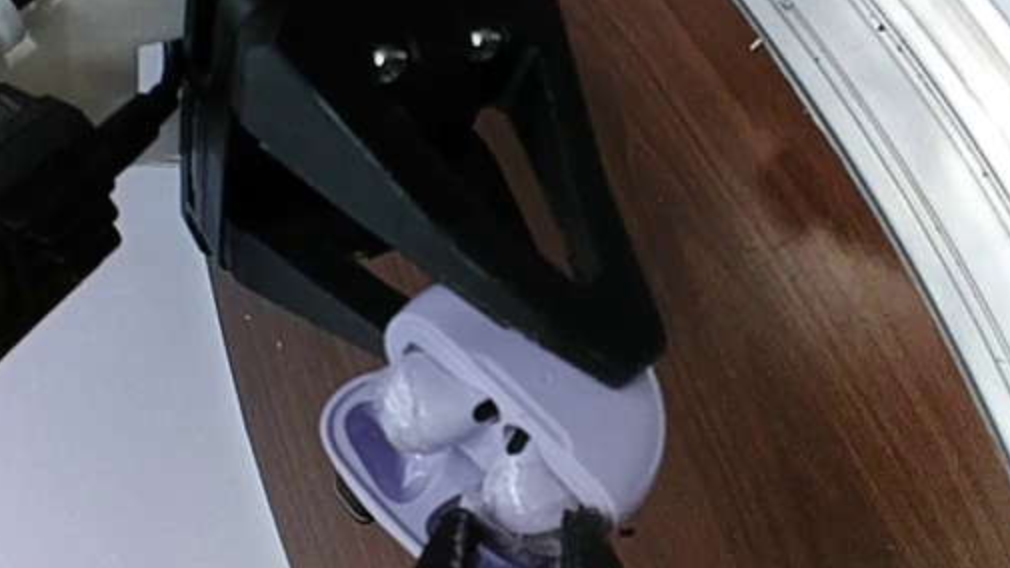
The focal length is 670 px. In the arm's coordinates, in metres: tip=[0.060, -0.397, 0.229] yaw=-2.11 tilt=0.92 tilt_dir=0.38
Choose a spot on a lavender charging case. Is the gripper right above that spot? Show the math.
Lavender charging case: pixel (597, 435)
Spot straight below the gripper: (520, 540)
Error right in the image ≈ 0.008 m
Error up in the image ≈ 0.018 m
Image right, in the arm's axes = (cos(yaw), sin(yaw)) = (cos(-2.11), sin(-2.11)) = (-0.513, -0.858)
Image up, in the arm's axes = (-sin(yaw), cos(yaw)) = (0.858, -0.513)
Move = error right × image right + error up × image up = 0.008 × (-0.513, -0.858) + 0.018 × (0.858, -0.513) = (0.011, -0.016) m
Goal = tip + move = (0.060, -0.397) + (0.011, -0.016) = (0.071, -0.413) m
Length of the move = √(0.011² + (-0.016)²) = 0.019 m
Lined up (within 0.02 m)? 0.019 < 0.02, so yes
